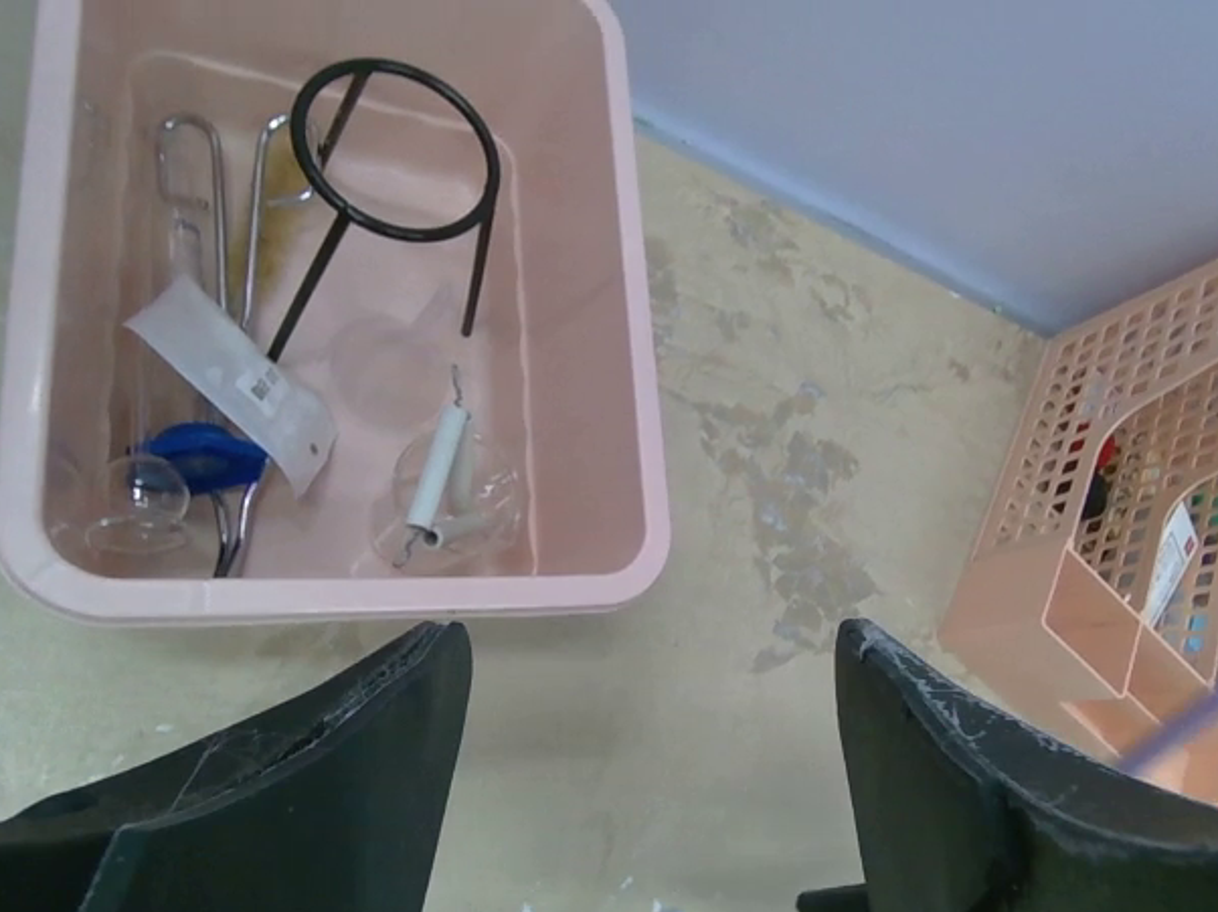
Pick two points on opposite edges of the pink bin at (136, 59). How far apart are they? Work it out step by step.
Physical span ~ 21.3 cm
Opposite edges: (9, 312), (648, 312)
Span in pixels = 648 - 9 = 639 px
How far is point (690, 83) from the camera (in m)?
0.563
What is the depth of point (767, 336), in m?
0.593
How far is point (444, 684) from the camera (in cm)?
13.2
